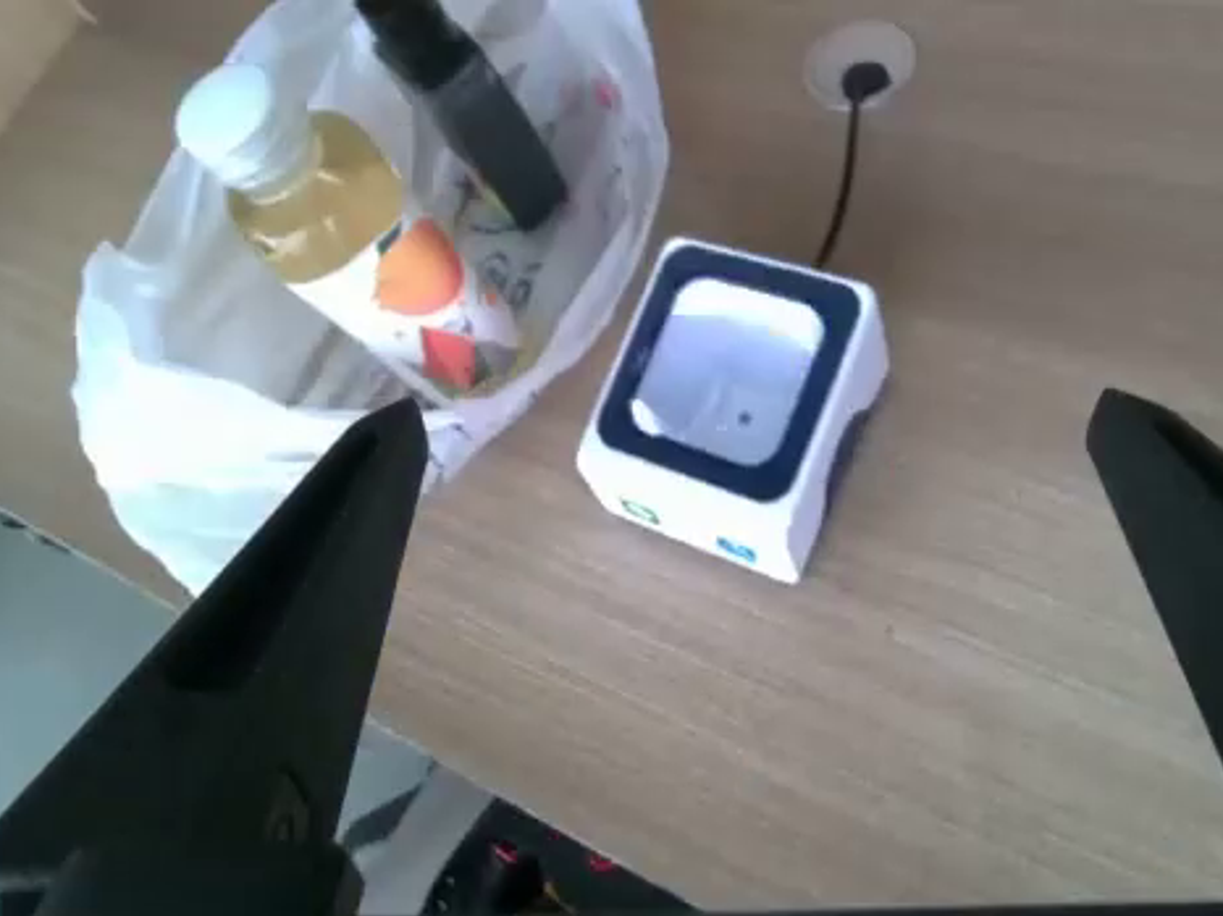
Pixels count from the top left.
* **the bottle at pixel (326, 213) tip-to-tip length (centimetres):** 16.3
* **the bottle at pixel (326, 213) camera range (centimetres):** 32.9
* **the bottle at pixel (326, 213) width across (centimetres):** 6.3
